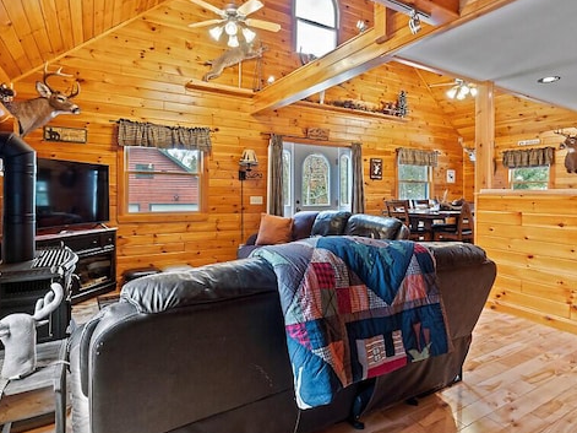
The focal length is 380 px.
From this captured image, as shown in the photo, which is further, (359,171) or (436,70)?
(359,171)

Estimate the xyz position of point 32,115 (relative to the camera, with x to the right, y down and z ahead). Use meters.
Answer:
(-2.50, -0.99, 3.78)

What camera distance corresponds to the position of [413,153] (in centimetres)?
772

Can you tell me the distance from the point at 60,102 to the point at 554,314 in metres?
5.04

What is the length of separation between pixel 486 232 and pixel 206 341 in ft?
11.1

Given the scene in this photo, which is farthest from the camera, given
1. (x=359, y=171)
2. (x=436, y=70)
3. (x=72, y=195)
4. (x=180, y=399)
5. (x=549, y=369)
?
(x=359, y=171)

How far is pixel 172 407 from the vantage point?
4.40 feet

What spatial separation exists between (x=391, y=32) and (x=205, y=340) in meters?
2.88

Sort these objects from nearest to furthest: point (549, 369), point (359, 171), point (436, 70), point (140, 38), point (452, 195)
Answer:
point (549, 369) < point (436, 70) < point (140, 38) < point (359, 171) < point (452, 195)

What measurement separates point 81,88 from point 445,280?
4891 millimetres

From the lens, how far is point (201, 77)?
5605 mm

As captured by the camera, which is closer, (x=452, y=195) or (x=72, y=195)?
(x=72, y=195)

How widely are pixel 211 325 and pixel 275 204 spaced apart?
477 centimetres

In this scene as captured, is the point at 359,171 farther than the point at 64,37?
Yes

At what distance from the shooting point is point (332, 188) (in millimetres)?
6935

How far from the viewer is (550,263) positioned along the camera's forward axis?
3.25 metres

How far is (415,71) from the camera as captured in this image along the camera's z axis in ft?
25.8

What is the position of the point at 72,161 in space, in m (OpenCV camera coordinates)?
(-2.51, -0.65, 4.49)

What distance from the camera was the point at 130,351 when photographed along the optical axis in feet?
4.03

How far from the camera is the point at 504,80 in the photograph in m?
3.80

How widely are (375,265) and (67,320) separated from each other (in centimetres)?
205

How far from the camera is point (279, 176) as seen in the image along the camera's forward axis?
6.11 metres

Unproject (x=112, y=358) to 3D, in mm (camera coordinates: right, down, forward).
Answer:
(-542, 437, 1206)
